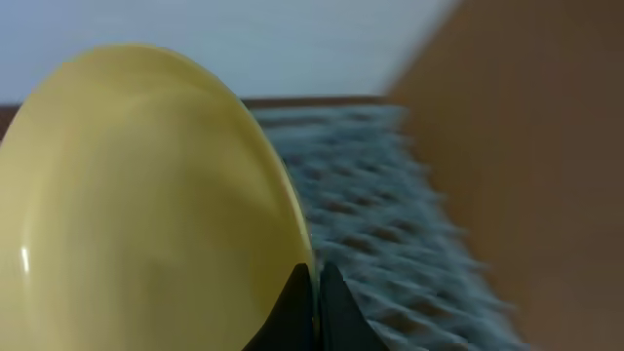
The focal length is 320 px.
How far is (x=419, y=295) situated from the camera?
46.2cm

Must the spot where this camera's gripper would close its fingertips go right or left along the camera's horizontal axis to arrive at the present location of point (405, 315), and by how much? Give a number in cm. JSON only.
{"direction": "right", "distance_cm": 13.4}

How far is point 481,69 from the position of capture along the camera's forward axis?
19.32 inches

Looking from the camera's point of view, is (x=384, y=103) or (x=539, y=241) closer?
(x=539, y=241)

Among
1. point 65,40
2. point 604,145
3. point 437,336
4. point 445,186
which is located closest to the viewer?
point 65,40

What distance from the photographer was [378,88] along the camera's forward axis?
0.664 meters

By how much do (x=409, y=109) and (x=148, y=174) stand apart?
21.49 inches

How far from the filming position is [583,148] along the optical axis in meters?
0.397

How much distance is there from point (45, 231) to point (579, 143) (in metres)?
0.539

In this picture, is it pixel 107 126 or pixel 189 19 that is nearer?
pixel 107 126

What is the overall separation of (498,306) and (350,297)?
21.24 inches

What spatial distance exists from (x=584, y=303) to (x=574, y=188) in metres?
0.151

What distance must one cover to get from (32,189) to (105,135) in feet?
0.159

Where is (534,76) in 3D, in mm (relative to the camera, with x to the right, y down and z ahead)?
(311, -135, 432)

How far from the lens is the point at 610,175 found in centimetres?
37.8

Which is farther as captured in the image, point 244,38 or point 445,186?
point 445,186

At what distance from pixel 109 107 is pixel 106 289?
0.284ft

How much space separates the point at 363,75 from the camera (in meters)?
0.630

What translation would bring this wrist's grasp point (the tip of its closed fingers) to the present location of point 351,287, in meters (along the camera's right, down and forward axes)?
(0.058, 0.119, 0.336)

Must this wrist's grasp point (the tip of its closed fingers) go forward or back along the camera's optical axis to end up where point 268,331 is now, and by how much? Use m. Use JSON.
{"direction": "back", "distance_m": 0.038}

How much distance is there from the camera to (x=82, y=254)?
0.154 metres

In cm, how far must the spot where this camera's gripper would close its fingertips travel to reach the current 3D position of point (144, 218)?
9.5

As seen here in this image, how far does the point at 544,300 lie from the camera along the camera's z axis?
0.446 metres

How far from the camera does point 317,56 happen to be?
0.535m

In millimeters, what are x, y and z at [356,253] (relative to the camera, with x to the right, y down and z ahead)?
(68, 115, 458)

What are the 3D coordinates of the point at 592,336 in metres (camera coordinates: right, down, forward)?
(0.366, 0.210, 0.406)

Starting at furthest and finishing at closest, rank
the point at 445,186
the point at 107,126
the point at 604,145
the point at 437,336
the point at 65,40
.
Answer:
the point at 445,186
the point at 437,336
the point at 604,145
the point at 65,40
the point at 107,126
